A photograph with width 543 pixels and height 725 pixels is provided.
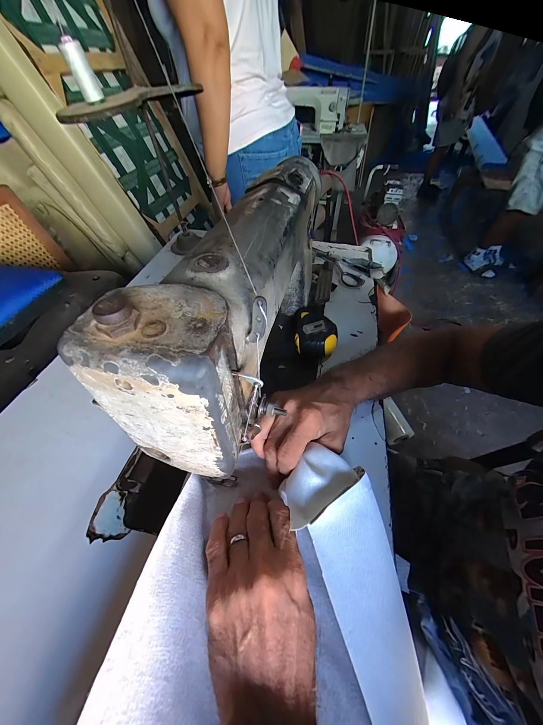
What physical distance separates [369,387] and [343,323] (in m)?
0.17

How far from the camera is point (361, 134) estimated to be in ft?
5.36

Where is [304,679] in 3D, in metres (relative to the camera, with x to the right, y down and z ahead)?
(0.022, 0.209, 0.167)

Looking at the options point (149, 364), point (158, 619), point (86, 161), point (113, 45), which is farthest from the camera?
point (113, 45)

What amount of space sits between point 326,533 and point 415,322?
1720mm

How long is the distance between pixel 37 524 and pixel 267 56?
42.69 inches

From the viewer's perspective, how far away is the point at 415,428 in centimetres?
116.1

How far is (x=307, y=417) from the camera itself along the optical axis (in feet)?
0.81

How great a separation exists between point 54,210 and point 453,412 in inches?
80.95

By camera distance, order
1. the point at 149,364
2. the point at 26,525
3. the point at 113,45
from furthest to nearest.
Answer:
the point at 113,45
the point at 26,525
the point at 149,364

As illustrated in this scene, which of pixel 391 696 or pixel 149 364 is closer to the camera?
pixel 149 364

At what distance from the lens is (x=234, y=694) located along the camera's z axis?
16.2 centimetres

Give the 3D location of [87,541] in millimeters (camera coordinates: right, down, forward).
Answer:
(-190, 185, 261)

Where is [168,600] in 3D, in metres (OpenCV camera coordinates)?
(-0.090, 0.210, 0.223)

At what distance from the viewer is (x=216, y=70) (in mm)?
564

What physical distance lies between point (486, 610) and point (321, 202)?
181.6cm

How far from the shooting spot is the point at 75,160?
0.91 meters

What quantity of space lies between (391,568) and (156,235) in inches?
53.72

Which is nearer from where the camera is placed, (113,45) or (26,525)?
(26,525)

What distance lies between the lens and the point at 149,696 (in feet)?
0.63

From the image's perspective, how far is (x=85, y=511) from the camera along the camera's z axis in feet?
0.92

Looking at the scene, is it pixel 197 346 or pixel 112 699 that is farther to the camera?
pixel 112 699

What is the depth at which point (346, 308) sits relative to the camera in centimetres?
49.6
